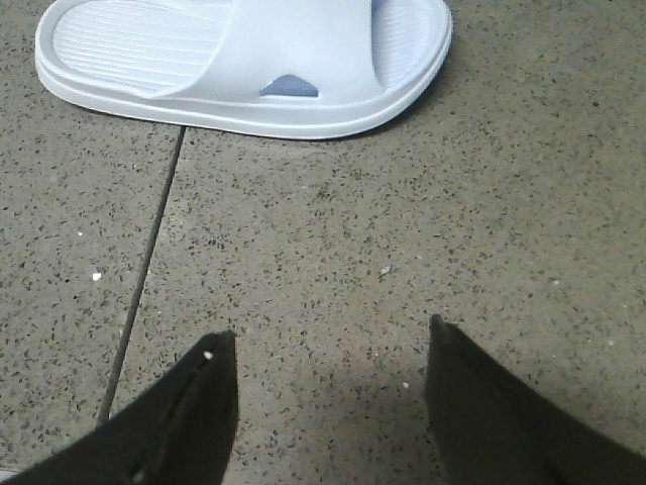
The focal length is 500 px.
depth from camera for the surface at x=163, y=404
3.2 in.
Compare the depth of the surface at x=458, y=247 and the surface at x=72, y=115; which is closer to the camera?
The surface at x=458, y=247.
Tell which is farther away: the surface at x=21, y=36 or the surface at x=194, y=261.
The surface at x=21, y=36.
The surface at x=575, y=267 is how far from the camera?
9.6 in.
Report the depth value at the surface at x=72, y=122.
11.5 in.
